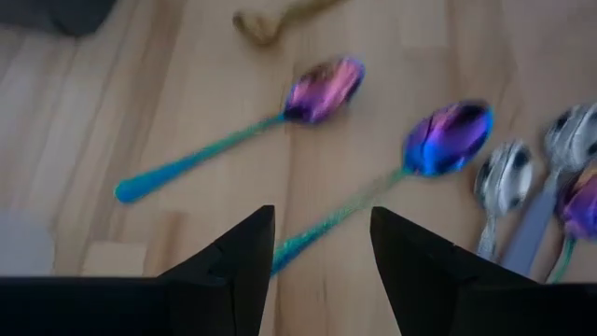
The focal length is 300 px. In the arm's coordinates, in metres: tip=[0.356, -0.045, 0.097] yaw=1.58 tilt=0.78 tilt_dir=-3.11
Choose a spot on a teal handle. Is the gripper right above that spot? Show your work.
Teal handle: at (321, 224)
Where the gripper would land: (320, 262)
Gap right in the picture: about 0.001 m
Gap up in the picture: about 0.025 m
Picture right, in the arm's axes = (cos(yaw), sin(yaw)) = (cos(1.58), sin(1.58)) = (-0.009, 1.000)
Picture up, in the arm's axes = (-sin(yaw), cos(yaw)) = (-1.000, -0.009)
Move = gap right * picture right + gap up * picture up = 0.001 * (-0.009, 1.000) + 0.025 * (-1.000, -0.009) = (-0.025, 0.001) m
Target = tip + move = (0.356, -0.045) + (-0.025, 0.001) = (0.331, -0.044) m
Length of the move = sqrt((-0.025)^2 + 0.001^2) = 0.025 m
Lined up (within 0.02 m)? 0.025 >= 0.02, so no
